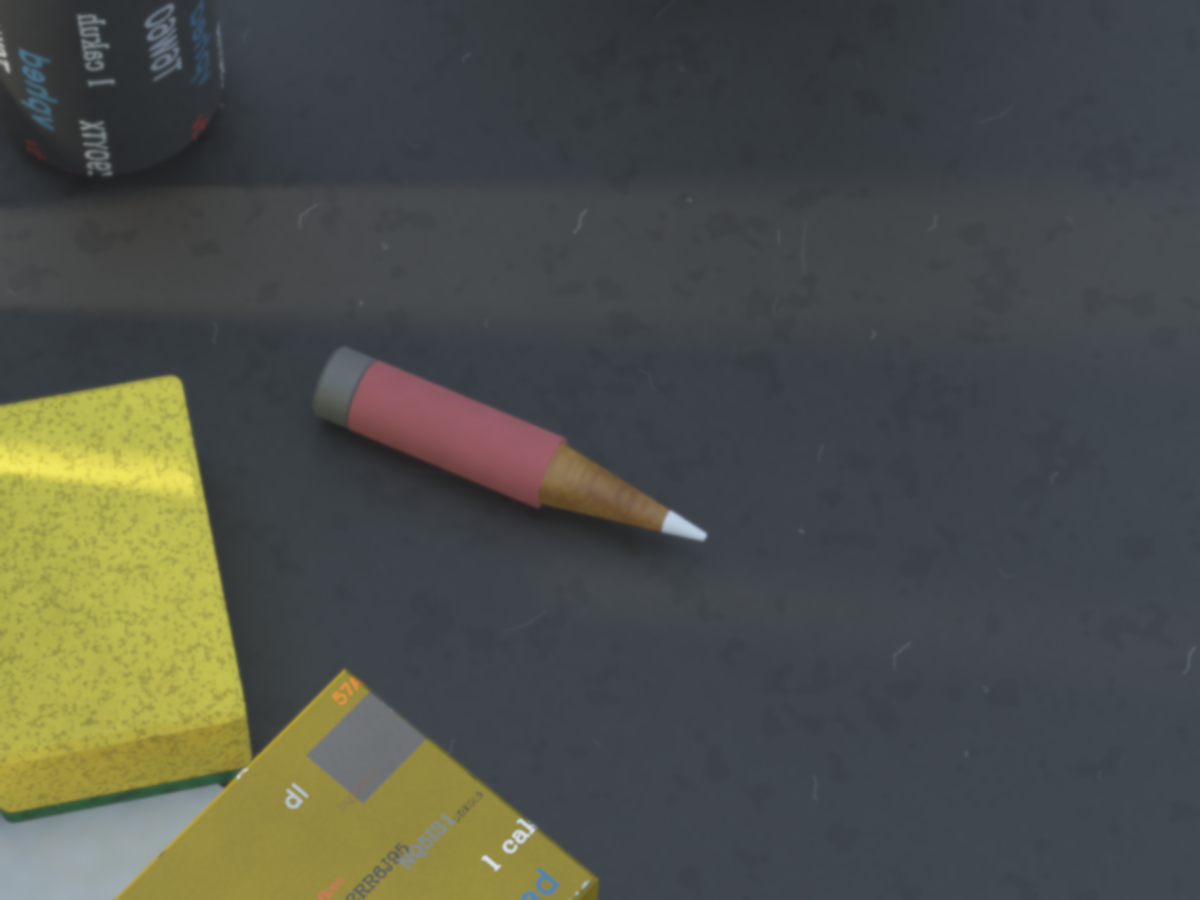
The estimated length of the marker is ten centimetres.
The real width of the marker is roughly two centimetres.
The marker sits ninety-three centimetres from the camera.
